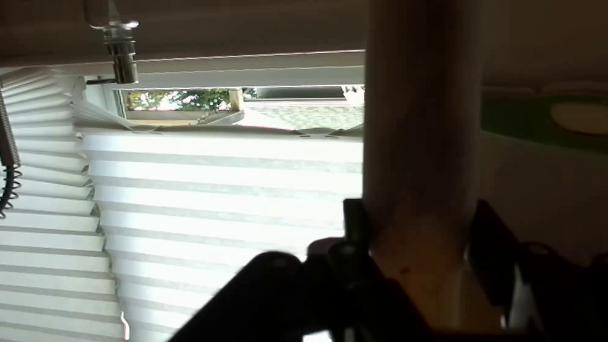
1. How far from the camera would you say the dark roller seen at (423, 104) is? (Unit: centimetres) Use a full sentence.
As far as I can tell, the dark roller seen at (423, 104) is 13.7 cm from the camera.
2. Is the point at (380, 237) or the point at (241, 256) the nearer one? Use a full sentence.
Between the point at (380, 237) and the point at (241, 256), the lens is nearest to the point at (380, 237).
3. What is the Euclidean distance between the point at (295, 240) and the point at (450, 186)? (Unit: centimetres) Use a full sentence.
The point at (295, 240) and the point at (450, 186) are 67.6 cm apart.
